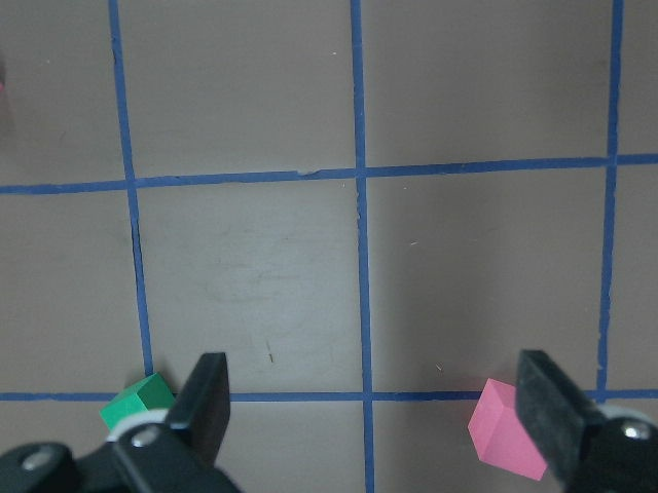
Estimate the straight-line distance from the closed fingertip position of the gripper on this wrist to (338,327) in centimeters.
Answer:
34.8

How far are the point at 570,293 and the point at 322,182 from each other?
10.67 inches

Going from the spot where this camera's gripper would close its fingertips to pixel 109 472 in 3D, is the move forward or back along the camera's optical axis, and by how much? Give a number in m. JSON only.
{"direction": "back", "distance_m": 0.064}

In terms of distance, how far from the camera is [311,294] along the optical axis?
50.0 cm

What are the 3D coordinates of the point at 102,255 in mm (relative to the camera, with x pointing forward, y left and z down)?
(511, 250, 11)

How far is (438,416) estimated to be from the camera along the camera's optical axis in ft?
1.675

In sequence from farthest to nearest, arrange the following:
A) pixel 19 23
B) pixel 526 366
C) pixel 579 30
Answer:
pixel 19 23, pixel 579 30, pixel 526 366

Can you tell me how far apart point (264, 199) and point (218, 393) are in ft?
1.210

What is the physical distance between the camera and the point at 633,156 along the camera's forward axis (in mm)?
454

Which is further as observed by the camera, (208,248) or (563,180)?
(208,248)

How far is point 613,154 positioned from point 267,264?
0.353 metres

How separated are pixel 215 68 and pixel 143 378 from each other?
34.0 cm

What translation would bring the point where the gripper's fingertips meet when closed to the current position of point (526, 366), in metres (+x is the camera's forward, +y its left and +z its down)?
(-0.024, -0.042, -0.004)

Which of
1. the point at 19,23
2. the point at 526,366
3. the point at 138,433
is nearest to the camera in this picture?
the point at 138,433

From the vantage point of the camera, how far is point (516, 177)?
18.32 inches

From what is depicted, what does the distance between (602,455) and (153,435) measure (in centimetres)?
8.9

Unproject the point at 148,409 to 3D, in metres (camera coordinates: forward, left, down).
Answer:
(0.490, 0.193, 0.168)

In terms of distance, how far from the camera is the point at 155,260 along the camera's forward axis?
1.665 ft

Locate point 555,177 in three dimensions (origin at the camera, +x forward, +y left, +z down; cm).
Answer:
(46.2, -21.0, -6.5)

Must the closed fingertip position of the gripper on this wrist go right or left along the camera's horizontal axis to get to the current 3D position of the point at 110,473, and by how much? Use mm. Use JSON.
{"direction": "left", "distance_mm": 56}

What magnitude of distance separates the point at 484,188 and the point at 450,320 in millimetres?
138

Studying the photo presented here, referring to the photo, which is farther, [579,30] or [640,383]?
[640,383]

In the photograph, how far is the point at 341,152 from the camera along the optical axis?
1.558 ft

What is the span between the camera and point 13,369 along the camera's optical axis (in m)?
0.541

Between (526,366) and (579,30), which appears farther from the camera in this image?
(579,30)

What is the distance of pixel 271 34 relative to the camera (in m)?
0.462

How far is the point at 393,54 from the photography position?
17.98 inches
